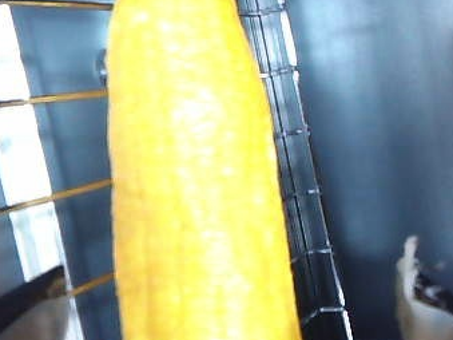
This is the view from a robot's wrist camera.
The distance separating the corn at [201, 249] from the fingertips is 0.7 inches.
